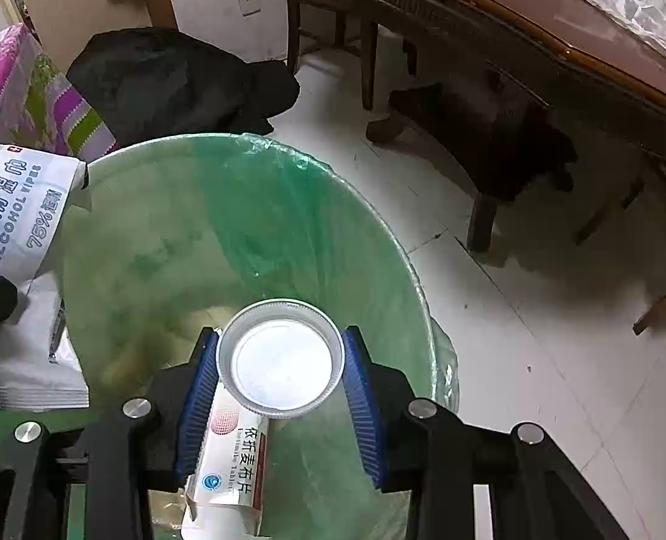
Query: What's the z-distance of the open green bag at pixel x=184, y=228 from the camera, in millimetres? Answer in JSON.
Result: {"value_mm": 239}
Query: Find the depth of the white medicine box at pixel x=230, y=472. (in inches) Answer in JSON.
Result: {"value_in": 8}
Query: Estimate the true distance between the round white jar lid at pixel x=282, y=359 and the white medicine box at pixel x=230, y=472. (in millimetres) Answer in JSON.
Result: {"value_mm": 139}
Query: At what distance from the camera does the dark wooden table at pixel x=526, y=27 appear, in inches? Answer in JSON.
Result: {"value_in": 11}
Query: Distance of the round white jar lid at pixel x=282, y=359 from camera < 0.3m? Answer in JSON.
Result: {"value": true}
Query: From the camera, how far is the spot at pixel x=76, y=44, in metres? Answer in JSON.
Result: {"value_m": 1.10}
